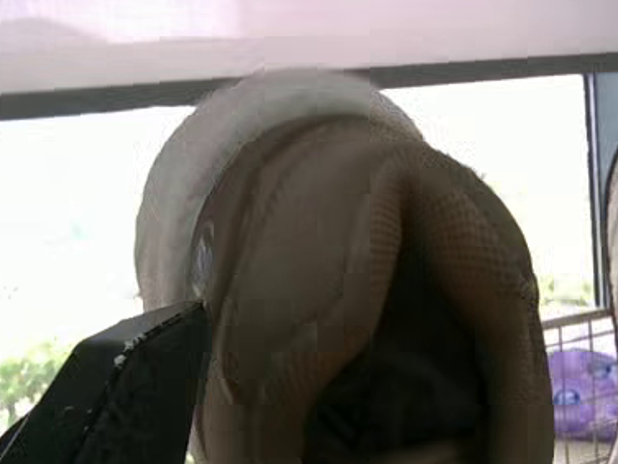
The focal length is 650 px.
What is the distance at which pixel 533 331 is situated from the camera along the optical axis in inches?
4.12

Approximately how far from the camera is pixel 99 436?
0.067m

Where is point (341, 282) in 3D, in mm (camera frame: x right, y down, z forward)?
(5, 7, 94)

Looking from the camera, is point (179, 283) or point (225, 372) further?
point (179, 283)

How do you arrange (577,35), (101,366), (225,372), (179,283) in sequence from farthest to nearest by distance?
(577,35)
(179,283)
(225,372)
(101,366)

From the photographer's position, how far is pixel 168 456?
0.084 metres

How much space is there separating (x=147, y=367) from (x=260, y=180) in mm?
46

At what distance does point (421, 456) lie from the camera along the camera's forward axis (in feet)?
0.341

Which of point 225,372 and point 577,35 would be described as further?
point 577,35

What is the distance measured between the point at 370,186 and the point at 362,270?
1.3cm

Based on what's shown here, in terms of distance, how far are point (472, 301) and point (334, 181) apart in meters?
0.029

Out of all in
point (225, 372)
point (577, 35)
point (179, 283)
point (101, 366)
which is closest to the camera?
point (101, 366)

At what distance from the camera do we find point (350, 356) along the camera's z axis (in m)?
0.097

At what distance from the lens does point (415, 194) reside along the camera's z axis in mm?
97

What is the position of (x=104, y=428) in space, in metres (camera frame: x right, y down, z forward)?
(-0.021, 0.020, 0.068)

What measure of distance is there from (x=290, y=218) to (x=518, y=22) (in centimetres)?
87.5

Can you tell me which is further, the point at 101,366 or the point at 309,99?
the point at 309,99

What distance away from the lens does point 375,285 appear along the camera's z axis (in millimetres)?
94

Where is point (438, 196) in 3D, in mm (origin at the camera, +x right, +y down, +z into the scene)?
(20, -5, 97)

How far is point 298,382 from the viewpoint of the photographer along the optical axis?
9.6 centimetres

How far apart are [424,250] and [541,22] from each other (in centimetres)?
89.4

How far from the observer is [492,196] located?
107 millimetres

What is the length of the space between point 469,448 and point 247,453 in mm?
37
